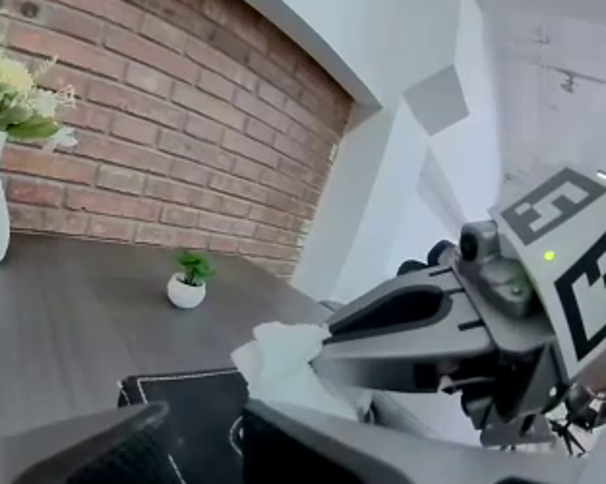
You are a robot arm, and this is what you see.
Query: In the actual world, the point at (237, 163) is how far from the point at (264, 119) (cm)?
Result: 16.2 centimetres
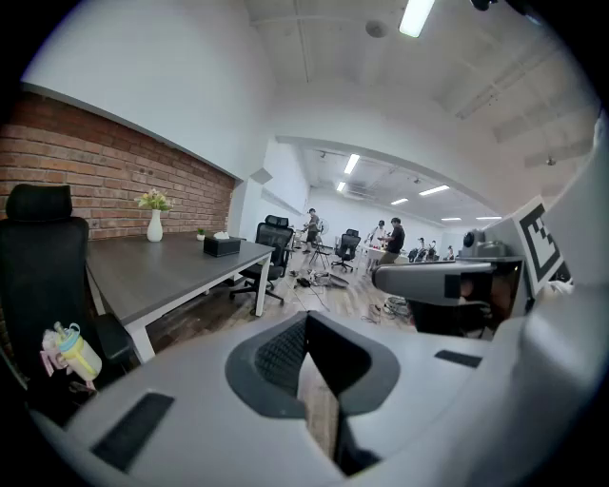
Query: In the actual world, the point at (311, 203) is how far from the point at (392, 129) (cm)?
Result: 402.1 centimetres
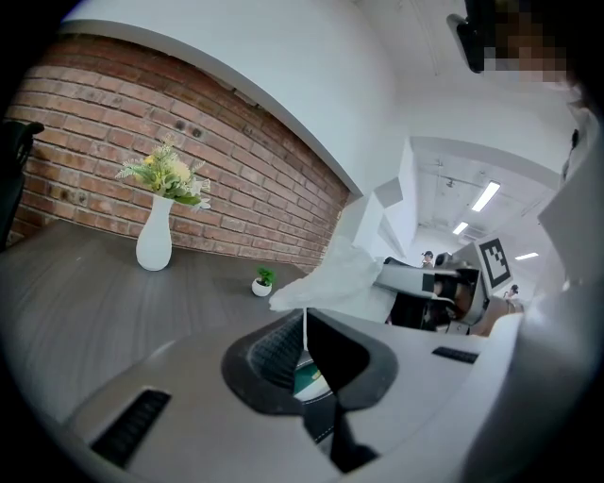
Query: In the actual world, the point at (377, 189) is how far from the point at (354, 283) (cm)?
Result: 110.3 centimetres
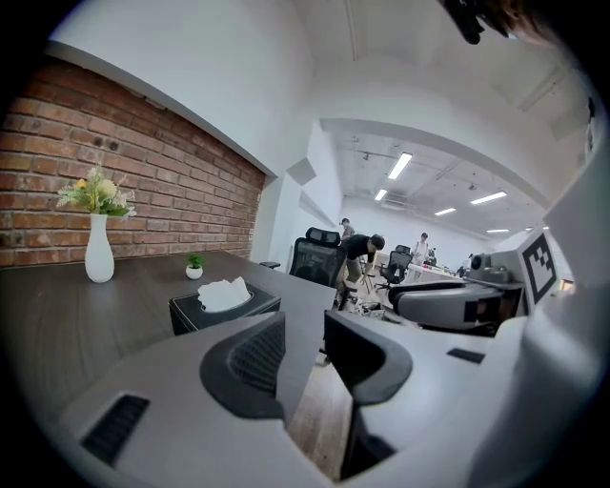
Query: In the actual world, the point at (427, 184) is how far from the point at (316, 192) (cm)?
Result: 343.2 centimetres
